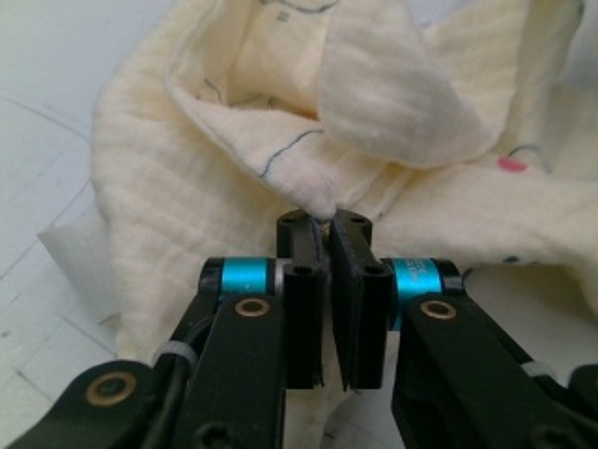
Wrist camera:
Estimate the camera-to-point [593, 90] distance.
167 millimeters
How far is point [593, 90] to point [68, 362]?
217 millimeters
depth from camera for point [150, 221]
90 millimeters
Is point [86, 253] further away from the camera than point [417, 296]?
Yes
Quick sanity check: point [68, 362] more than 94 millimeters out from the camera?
Yes
